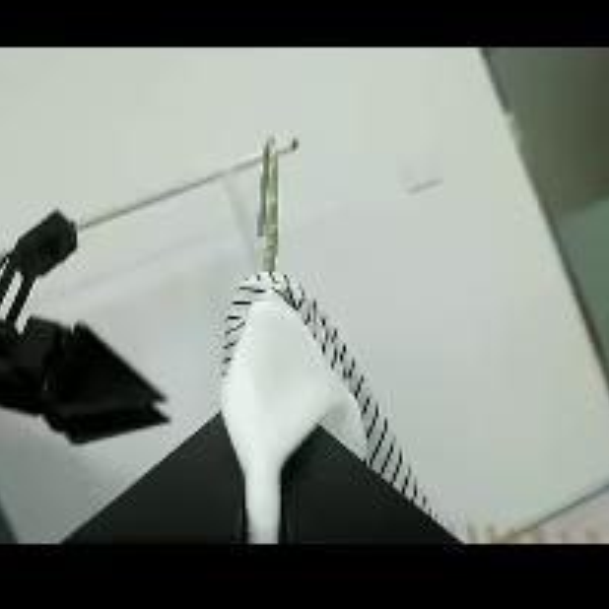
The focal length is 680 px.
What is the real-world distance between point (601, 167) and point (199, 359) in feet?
2.633

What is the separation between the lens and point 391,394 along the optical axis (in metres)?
1.220

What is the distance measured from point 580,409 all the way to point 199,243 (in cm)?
74.8

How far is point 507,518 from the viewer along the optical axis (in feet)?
4.022

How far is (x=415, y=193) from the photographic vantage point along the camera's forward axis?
4.010 ft

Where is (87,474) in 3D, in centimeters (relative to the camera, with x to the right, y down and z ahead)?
(-38.3, 30.1, 116.9)

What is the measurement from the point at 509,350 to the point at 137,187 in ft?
2.351

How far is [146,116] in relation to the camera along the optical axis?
3.651 ft

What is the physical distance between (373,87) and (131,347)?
0.612 metres

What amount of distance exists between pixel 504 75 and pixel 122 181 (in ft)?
2.279

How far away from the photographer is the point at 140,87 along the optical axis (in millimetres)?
1107

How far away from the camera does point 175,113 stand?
3.690 feet

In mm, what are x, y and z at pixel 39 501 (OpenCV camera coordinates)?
(-462, 344, 1150)

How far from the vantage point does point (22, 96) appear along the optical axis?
1.066m

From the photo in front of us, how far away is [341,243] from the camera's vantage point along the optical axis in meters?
1.205

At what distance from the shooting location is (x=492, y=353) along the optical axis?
4.090 feet

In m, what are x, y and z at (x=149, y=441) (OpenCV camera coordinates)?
(-0.277, 0.246, 1.193)

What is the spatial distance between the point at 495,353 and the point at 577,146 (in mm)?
401
